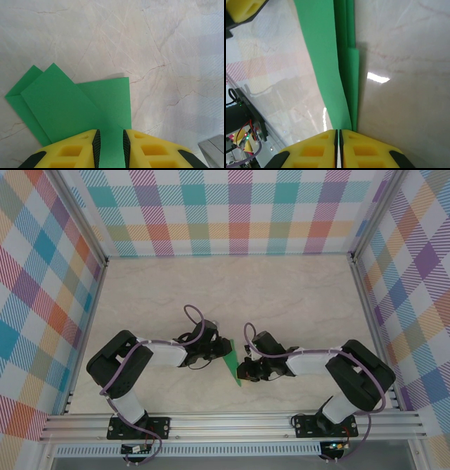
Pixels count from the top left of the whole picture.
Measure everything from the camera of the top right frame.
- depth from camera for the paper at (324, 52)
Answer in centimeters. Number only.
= 8.1
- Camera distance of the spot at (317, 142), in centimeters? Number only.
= 7.1
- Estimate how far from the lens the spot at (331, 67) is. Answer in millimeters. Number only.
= 80
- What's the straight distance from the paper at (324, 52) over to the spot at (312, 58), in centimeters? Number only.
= 1.5
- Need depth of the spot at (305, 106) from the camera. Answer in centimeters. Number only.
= 13.2
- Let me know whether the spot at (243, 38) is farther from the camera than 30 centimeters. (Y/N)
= N.
